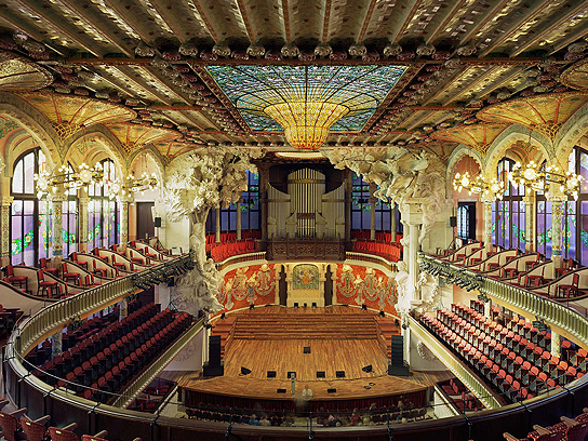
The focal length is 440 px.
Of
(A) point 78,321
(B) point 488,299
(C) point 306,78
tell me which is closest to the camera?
(C) point 306,78

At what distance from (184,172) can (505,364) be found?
15.9 meters

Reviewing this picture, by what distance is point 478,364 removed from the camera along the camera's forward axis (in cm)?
1391

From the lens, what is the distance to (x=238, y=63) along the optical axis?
728 centimetres

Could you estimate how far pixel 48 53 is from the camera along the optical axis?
23.6 ft

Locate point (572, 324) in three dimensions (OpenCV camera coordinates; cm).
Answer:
(642, 240, 987)

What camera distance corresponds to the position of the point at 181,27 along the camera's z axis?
6.54m

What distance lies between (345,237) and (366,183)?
3779 millimetres

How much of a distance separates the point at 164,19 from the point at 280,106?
409 cm

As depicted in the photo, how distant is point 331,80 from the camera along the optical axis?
8800 millimetres

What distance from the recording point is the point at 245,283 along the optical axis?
89.2 feet

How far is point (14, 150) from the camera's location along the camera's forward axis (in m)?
17.0

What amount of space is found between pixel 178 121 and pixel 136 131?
338 centimetres

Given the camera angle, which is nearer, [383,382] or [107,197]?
[383,382]

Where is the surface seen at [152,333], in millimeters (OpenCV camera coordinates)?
(-5408, 4340, 16982)

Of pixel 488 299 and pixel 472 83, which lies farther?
pixel 488 299

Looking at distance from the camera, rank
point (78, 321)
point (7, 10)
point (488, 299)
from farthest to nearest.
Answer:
1. point (488, 299)
2. point (78, 321)
3. point (7, 10)

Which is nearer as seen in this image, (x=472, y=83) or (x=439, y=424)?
(x=439, y=424)

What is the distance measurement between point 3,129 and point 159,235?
26.7 feet

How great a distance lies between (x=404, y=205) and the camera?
21070mm

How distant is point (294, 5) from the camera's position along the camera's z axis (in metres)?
5.75

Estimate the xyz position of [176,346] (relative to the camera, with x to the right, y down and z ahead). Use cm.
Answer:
(-463, 499, 1747)

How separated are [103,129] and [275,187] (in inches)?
508
